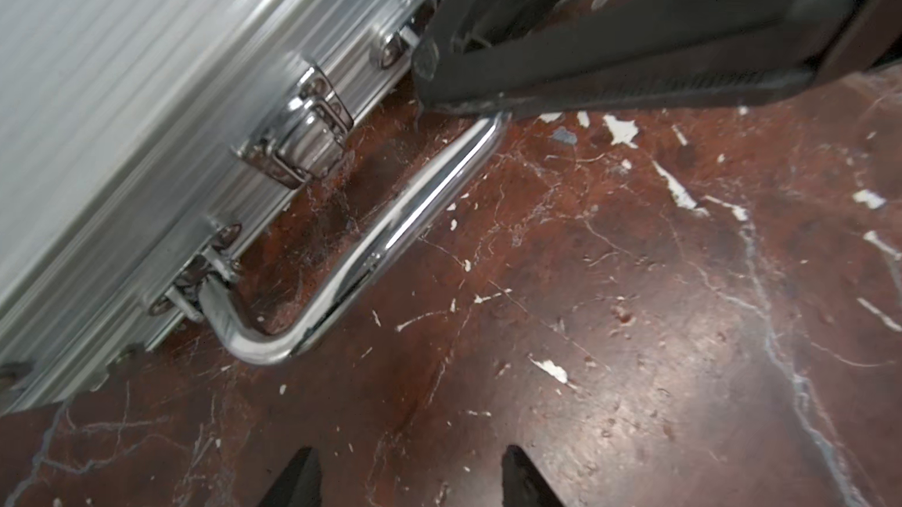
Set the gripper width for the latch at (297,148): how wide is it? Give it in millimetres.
28 millimetres.
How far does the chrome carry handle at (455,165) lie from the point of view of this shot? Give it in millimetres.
103 millimetres.
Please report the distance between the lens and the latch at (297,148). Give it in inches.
4 inches.
